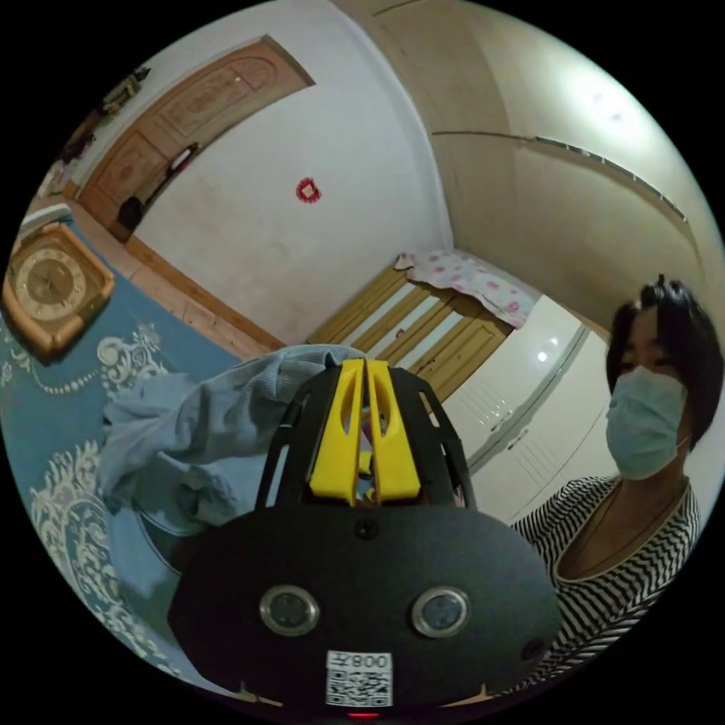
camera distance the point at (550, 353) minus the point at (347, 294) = -1.2 m
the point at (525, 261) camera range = 1.9 m
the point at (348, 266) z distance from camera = 2.2 m
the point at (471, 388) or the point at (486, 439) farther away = the point at (471, 388)
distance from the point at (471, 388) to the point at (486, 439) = 0.4 m
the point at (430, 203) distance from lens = 2.1 m
